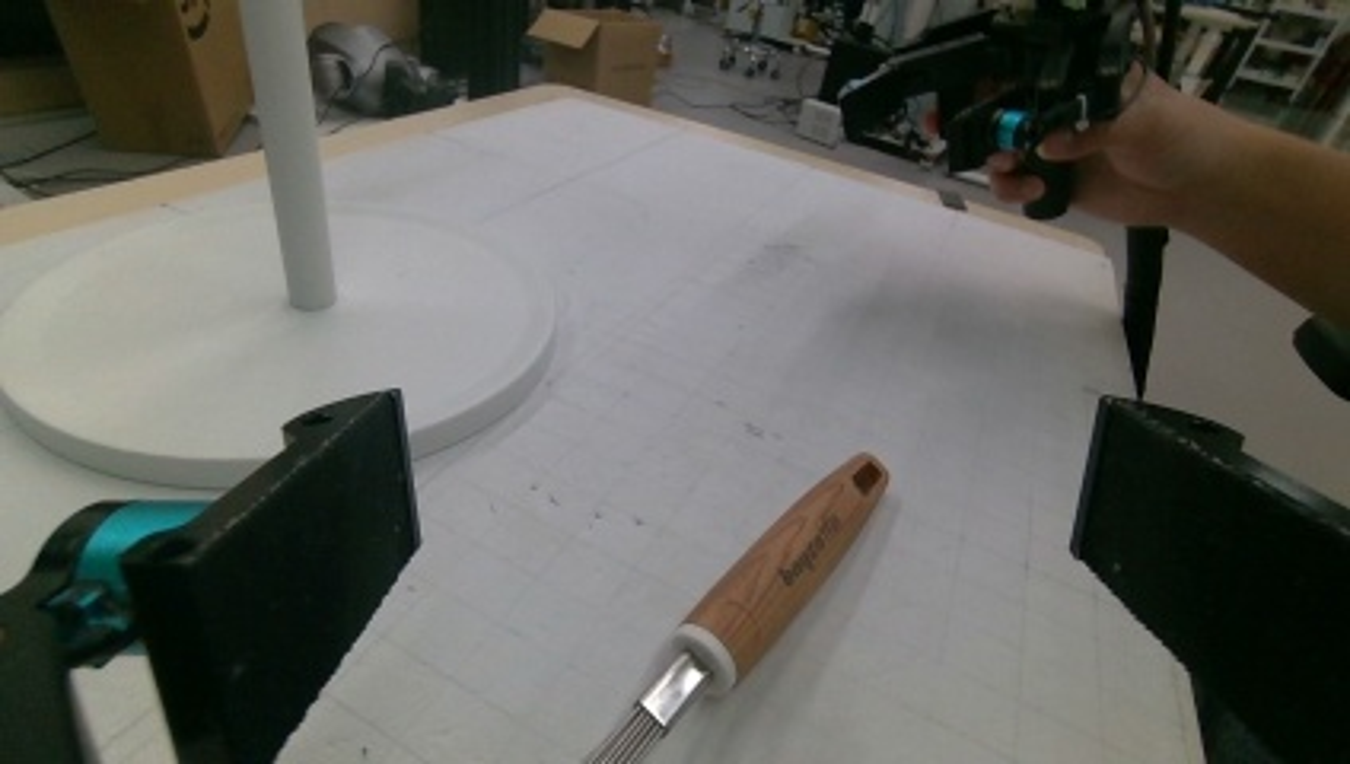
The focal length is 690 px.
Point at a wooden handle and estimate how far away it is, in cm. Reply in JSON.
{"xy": [746, 609], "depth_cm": 18.8}
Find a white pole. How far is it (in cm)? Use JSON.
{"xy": [275, 49], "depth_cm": 24.1}
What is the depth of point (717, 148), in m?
0.611
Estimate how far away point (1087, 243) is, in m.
0.569
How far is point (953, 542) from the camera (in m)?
0.255
